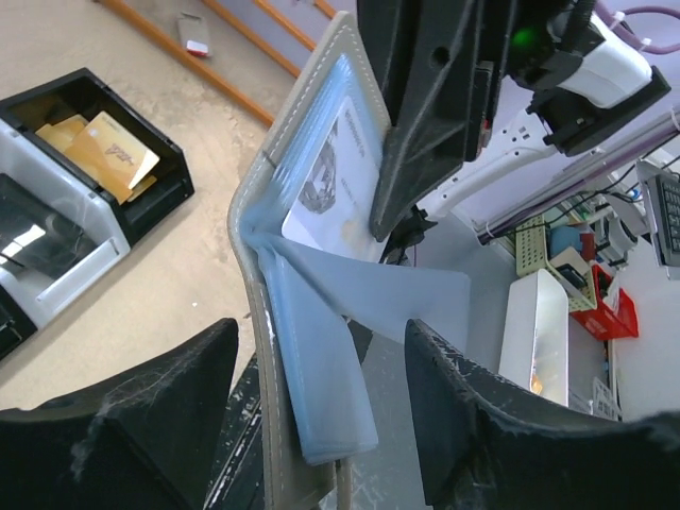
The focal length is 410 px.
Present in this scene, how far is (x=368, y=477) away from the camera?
0.547 meters

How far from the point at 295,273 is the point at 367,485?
0.512m

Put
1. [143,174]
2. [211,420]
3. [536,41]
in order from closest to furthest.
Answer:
1. [211,420]
2. [536,41]
3. [143,174]

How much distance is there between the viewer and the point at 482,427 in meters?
0.073

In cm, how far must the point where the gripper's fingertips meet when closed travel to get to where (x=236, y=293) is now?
43.1

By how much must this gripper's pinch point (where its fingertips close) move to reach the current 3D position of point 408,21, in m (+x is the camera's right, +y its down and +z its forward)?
(0.036, -0.129, 0.032)

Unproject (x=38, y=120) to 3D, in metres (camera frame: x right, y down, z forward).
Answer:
(-0.348, -0.157, 0.464)

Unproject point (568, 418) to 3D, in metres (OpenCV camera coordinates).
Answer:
(0.039, 0.027, 0.071)

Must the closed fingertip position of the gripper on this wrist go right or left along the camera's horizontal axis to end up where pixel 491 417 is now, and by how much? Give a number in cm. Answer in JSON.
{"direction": "right", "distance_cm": 3.4}

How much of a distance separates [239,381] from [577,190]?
2.380 ft

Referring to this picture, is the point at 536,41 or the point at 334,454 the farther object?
the point at 536,41

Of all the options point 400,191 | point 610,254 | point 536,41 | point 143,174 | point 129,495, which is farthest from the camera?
point 610,254

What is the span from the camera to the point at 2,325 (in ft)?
1.185

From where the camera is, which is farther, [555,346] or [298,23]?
[555,346]

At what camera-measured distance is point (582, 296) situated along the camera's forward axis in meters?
0.960

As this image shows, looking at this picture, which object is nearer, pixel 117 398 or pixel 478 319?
pixel 117 398

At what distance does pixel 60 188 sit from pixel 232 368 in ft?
1.300

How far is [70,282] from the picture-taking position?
409mm

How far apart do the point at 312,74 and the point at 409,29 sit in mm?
81

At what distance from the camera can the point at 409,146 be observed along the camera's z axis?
18.3cm

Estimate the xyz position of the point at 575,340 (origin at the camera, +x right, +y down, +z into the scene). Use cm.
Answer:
(154.6, 55.0, 275.5)

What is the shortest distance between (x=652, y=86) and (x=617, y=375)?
9.864ft

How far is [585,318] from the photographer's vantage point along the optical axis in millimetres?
2907

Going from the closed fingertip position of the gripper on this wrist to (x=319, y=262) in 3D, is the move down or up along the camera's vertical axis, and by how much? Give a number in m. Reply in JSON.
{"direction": "up", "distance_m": 0.023}

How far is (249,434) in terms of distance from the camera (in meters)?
0.488

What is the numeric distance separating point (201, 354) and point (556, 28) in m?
0.303

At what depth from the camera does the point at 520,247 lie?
1.026 meters
